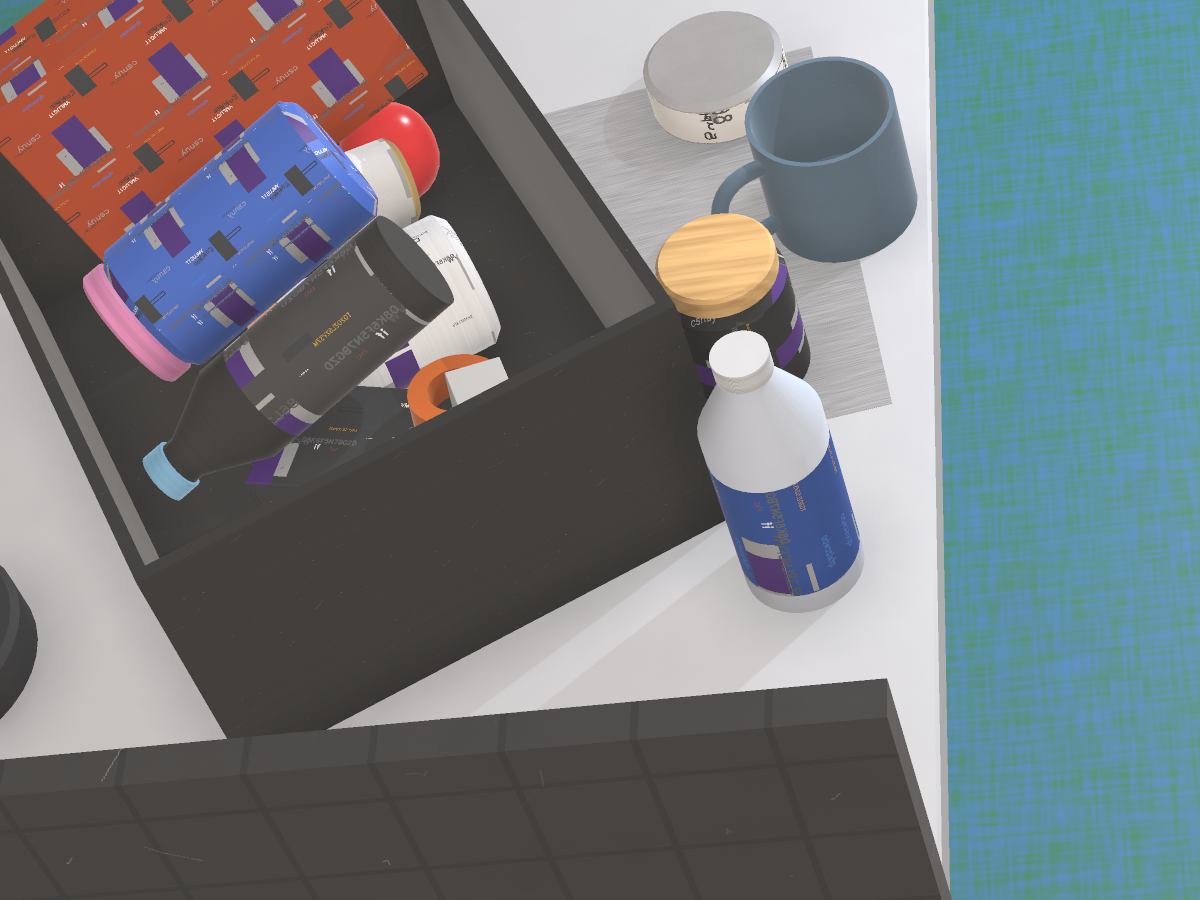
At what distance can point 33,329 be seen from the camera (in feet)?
5.551

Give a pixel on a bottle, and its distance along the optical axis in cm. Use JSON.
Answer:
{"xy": [303, 356], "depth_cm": 165.9}

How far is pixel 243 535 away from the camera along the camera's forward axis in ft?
5.139

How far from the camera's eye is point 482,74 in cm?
178.6

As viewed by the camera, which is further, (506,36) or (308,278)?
(506,36)

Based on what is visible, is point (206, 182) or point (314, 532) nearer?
point (314, 532)

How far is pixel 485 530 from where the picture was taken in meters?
1.638

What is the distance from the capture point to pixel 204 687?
1.627 metres

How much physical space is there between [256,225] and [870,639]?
0.389 meters

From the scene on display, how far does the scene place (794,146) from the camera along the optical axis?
184.4 centimetres

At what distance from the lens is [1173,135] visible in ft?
9.242

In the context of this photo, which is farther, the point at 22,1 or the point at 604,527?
the point at 22,1

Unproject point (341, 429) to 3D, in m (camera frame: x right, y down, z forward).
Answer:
(-0.139, -0.011, 1.713)

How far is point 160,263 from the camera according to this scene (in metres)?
1.685

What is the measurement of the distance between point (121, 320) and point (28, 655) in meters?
0.203

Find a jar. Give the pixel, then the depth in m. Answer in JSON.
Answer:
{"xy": [732, 290], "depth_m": 1.687}

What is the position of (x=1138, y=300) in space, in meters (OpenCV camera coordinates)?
(0.459, -0.127, 2.707)

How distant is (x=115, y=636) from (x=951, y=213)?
49.05 inches

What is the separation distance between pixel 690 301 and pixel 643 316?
106mm
